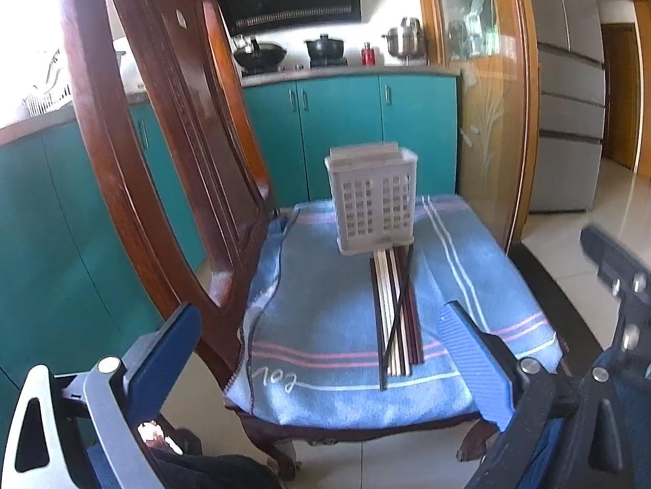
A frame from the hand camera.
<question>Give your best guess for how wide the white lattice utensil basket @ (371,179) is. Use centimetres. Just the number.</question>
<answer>13.4</answer>
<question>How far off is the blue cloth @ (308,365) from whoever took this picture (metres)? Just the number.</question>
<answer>0.293</answer>
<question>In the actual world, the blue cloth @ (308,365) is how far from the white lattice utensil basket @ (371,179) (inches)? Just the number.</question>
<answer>11.2</answer>
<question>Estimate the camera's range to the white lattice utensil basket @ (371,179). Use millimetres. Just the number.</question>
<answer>442</answer>
